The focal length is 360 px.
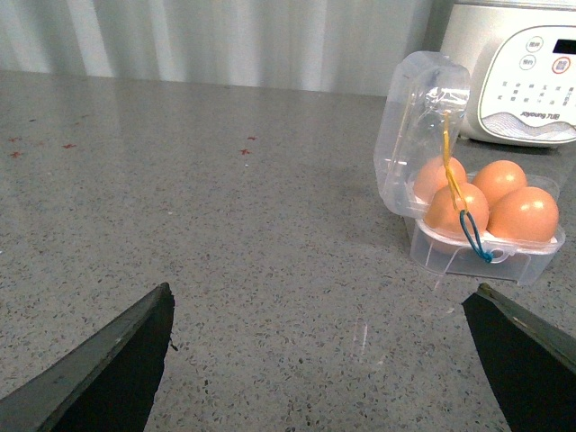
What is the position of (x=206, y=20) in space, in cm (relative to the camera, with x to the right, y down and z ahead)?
(-15.3, -38.2, 67.6)

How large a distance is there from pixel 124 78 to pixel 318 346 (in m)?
0.728

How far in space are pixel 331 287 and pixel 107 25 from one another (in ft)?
2.366

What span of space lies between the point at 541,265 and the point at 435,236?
0.254 ft

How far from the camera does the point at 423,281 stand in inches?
10.01

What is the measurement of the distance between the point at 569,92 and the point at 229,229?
442 millimetres

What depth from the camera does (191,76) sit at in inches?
28.72

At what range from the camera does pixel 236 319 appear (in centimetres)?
21.7

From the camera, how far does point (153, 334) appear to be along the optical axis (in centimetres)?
8.6

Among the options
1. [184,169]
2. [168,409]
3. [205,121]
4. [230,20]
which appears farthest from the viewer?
[230,20]

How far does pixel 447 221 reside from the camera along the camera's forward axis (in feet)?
0.795

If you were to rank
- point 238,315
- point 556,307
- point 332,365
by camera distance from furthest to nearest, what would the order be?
point 556,307 → point 238,315 → point 332,365

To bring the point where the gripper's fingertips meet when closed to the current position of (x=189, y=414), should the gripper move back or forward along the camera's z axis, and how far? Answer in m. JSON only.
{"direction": "forward", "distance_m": 0.066}

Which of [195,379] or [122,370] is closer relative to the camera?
[122,370]

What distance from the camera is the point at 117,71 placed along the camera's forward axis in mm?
732

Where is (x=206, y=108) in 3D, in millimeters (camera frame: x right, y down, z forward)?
(-132, -185, 586)

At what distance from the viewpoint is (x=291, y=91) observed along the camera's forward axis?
71.3 cm

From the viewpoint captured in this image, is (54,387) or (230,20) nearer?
(54,387)

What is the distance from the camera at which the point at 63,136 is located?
17.58 inches

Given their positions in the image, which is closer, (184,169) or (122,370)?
(122,370)

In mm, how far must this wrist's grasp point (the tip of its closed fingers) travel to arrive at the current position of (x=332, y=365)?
108

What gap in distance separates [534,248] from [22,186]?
1.409 feet

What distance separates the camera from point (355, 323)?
21.8 centimetres

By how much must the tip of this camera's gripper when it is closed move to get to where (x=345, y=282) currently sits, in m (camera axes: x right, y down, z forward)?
(0.031, 0.021, 0.147)

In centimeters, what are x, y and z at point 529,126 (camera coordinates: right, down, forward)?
(31.1, -12.2, 45.6)

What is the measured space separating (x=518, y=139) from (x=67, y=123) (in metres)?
0.606

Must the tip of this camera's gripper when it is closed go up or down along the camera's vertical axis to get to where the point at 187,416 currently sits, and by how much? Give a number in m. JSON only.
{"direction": "down", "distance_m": 0.070}
